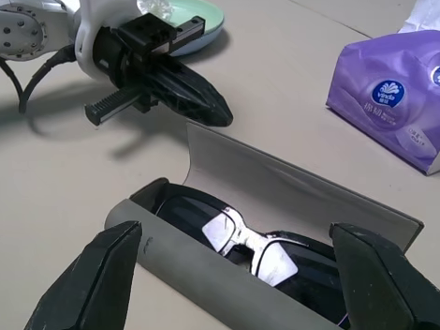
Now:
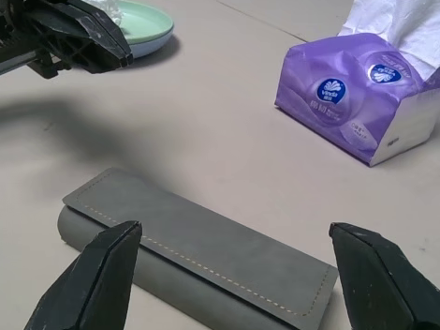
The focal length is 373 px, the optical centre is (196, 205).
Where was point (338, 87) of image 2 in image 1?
[396, 90]
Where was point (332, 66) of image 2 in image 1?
[391, 66]
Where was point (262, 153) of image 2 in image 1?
[310, 157]
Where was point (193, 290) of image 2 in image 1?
[232, 301]
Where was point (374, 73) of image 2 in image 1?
[437, 75]
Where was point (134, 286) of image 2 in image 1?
[174, 292]
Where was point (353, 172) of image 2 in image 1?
[407, 180]
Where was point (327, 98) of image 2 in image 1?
[383, 101]
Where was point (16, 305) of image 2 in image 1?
hidden
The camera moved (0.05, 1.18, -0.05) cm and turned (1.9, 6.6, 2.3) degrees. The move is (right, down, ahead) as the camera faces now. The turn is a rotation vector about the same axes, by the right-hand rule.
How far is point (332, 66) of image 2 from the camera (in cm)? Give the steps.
In image 1: (391, 66)
Lens distortion: small
Corrected for the turn = (391, 66) rotated by (-1.9, -6.6, -2.3) degrees = (332, 80)
Parallax in y = 80 - 66 = 14 px
Pixels from centre = 80 - 205 = -125 px
Depth = (focal length * move down - pixels from centre * move ahead) / parallax = (373 * 1.18 - (-125) * (-0.05)) / 14 = (440.14 - 6.25) / 14 = 433.89 / 14 = 31.0 cm
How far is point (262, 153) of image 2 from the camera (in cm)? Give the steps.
In image 1: (310, 157)
Lens distortion: small
Corrected for the turn = (310, 157) rotated by (-1.9, -6.6, -2.3) degrees = (262, 167)
Parallax in y = 167 - 153 = 14 px
Pixels from centre = 167 - 205 = -38 px
Depth = (focal length * move down - pixels from centre * move ahead) / parallax = (373 * 1.18 - (-38) * (-0.05)) / 14 = (440.14 - 1.9) / 14 = 438.24 / 14 = 31.3 cm
